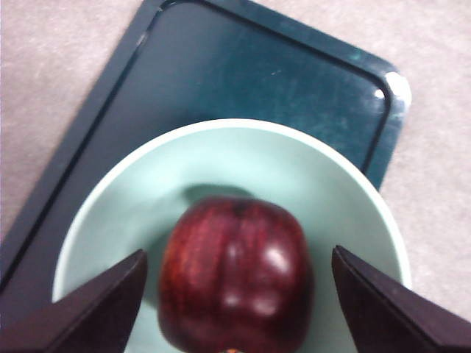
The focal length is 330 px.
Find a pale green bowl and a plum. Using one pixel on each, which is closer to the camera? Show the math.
Pale green bowl: pixel (330, 183), depth ≈ 14.2 cm
Plum: pixel (236, 276), depth ≈ 12.1 cm
Depths: 12.1 < 14.2
Answer: plum
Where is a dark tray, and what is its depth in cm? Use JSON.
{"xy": [242, 73], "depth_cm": 19.6}
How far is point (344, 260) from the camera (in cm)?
11.0
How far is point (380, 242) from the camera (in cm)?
12.9
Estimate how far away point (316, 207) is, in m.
0.155
